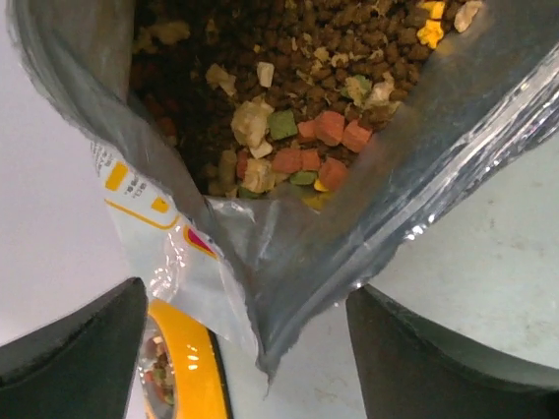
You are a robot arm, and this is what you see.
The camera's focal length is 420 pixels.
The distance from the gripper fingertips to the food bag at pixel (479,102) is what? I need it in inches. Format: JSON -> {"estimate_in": 3.8}
